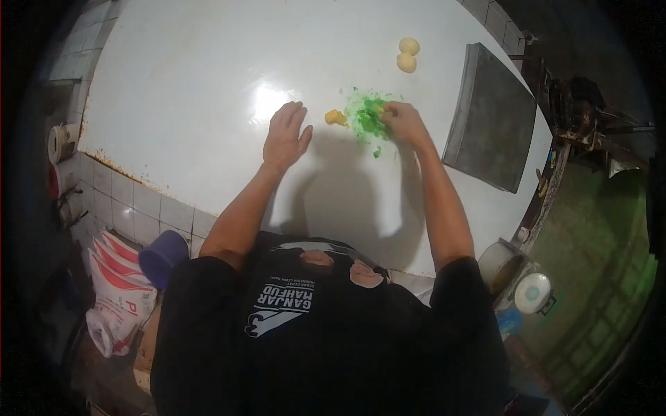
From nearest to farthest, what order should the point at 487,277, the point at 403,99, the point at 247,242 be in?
the point at 247,242, the point at 403,99, the point at 487,277

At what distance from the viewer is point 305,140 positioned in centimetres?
47.7

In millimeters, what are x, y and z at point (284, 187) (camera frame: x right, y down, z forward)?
(-141, -45, 533)

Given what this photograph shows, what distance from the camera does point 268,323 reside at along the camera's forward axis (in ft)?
0.594

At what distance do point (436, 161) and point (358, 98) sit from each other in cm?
25.2

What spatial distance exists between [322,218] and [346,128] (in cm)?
25.6

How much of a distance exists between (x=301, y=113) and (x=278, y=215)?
0.271m

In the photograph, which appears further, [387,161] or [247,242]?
[387,161]

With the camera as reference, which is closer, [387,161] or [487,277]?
[387,161]

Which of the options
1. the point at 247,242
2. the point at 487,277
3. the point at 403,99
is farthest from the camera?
the point at 487,277

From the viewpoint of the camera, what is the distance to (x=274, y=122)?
44.2 cm

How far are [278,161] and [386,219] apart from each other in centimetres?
36.4

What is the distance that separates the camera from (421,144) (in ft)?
1.272

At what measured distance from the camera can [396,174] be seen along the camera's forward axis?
587mm

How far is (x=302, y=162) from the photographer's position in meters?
0.522

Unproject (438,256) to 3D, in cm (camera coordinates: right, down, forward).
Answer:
(18.9, 9.8, 36.6)

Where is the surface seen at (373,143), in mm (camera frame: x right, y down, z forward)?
(89, -163, 541)

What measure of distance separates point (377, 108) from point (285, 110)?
212 millimetres

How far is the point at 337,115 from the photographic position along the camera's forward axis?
46.7 cm

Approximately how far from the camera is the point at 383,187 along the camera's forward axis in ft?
1.962

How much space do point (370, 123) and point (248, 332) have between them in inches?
20.03

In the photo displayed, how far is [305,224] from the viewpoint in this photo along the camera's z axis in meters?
0.595
